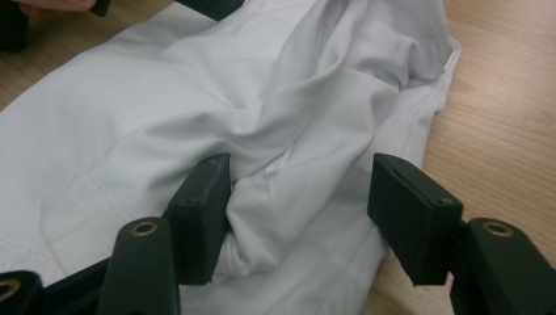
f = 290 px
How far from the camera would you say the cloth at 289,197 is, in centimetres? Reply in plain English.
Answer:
About 8.5 centimeters.
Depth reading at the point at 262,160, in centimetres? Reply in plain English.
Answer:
Somewhere near 9.4 centimeters.
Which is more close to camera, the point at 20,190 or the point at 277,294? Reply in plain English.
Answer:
I'd say the point at 277,294.
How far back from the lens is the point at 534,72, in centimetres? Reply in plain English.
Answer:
Somewhere near 14.2 centimeters.
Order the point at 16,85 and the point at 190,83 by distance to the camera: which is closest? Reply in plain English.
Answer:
Going with the point at 190,83.
